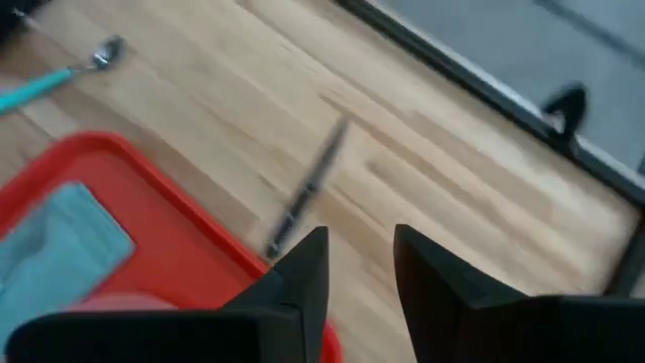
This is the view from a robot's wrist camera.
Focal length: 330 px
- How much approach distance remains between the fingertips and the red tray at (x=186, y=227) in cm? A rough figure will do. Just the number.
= 26
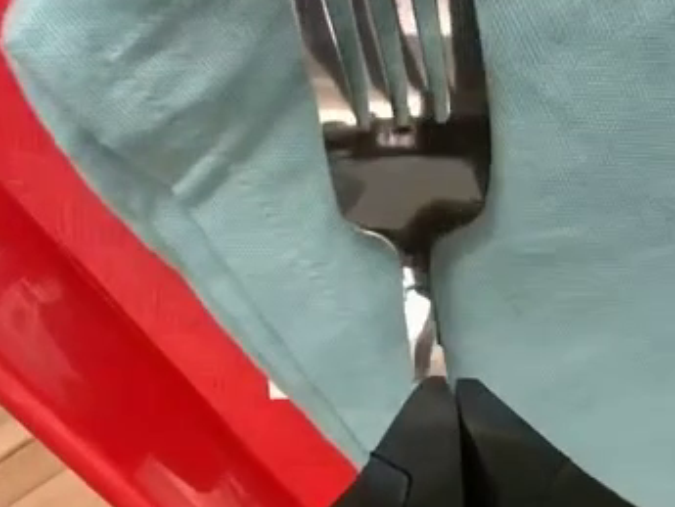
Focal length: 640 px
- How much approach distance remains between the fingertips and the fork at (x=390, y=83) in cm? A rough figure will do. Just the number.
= 1
